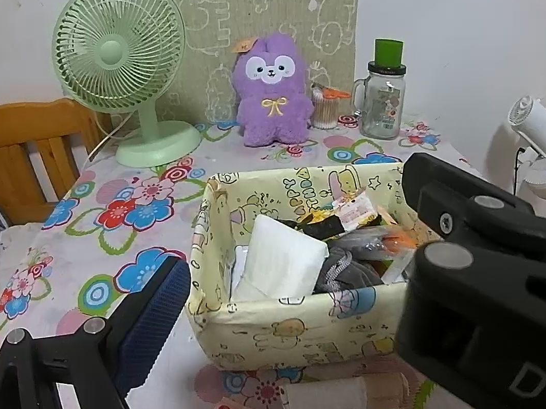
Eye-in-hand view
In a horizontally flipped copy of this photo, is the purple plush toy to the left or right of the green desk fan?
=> left
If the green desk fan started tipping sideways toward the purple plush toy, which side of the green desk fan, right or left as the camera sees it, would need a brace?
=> right
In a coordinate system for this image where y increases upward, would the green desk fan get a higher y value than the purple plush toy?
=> yes
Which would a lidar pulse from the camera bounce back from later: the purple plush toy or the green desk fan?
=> the purple plush toy
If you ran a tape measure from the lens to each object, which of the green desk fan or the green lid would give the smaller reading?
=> the green desk fan
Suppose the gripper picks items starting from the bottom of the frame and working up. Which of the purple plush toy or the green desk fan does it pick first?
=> the purple plush toy
